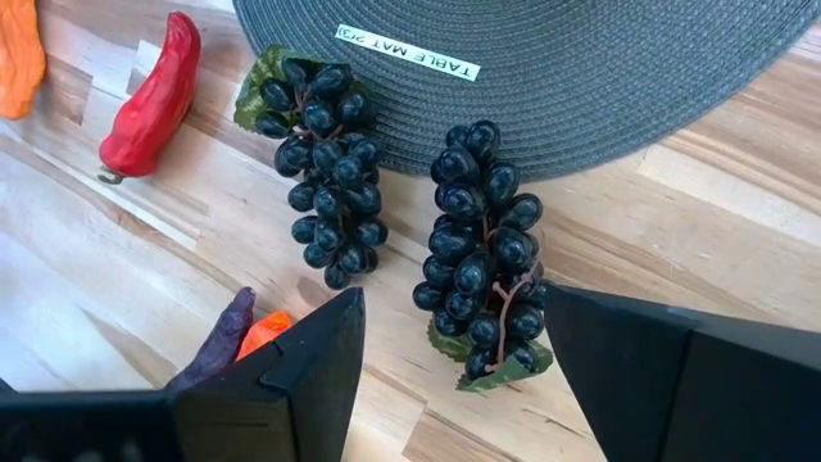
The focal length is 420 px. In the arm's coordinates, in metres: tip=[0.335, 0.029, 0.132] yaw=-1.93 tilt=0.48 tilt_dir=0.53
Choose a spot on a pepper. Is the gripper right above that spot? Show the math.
Pepper: pixel (152, 113)
Where the gripper would land: (515, 261)
Error right in the picture: about -0.257 m
Error up in the picture: about 0.090 m
Picture right, in the arm's axes = (cos(yaw), sin(yaw)) = (cos(-1.93), sin(-1.93)) = (-0.352, -0.936)
Picture up, in the arm's axes = (-sin(yaw), cos(yaw)) = (0.936, -0.352)
Move = error right * picture right + error up * picture up = -0.257 * (-0.352, -0.936) + 0.090 * (0.936, -0.352) = (0.175, 0.209) m
Goal = tip + move = (0.335, 0.029) + (0.175, 0.209) = (0.510, 0.238) m
Length of the move = sqrt(0.175^2 + 0.209^2) = 0.273 m
Lined up (within 0.02 m)? 0.273 >= 0.02, so no
